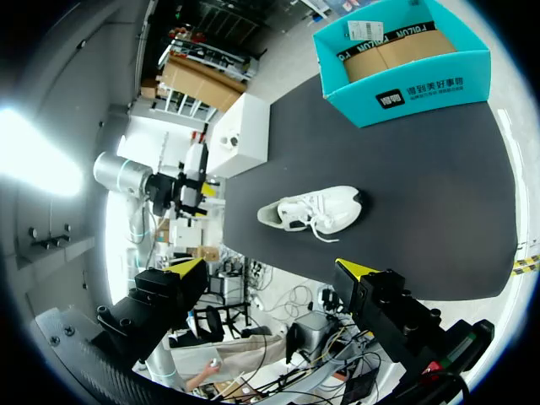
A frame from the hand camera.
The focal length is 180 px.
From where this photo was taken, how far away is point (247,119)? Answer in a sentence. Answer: It's about 67.8 centimeters away.
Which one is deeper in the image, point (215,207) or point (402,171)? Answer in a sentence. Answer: That would be point (215,207).
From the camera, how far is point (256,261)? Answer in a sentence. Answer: Its depth is about 196.7 centimeters.
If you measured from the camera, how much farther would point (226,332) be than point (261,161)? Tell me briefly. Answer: Something like 157.9 centimeters.
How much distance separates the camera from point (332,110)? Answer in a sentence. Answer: It's 48.2 centimeters away.
